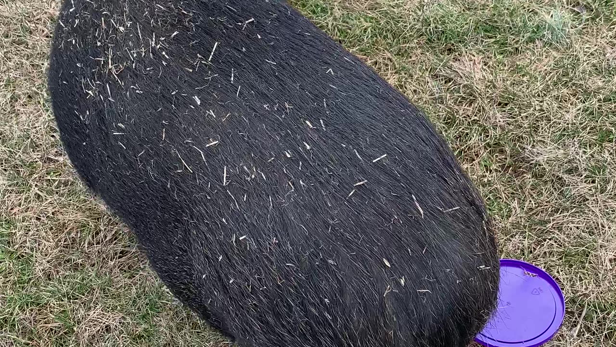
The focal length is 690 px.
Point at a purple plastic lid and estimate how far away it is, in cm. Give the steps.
Pixel: (524, 308)
Edges: (507, 346), (540, 268)
Size in pixels = sqrt((540 - 507)^2 + (346 - 268)^2) = 85 px
Physical size: about 21.5 cm
Distance = focal length * physical size / size in pixels = 690 * 21.5 / 85 = 174.5 cm
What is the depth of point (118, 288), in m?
1.926
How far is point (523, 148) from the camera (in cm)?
195.5
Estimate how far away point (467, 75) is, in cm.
203.5
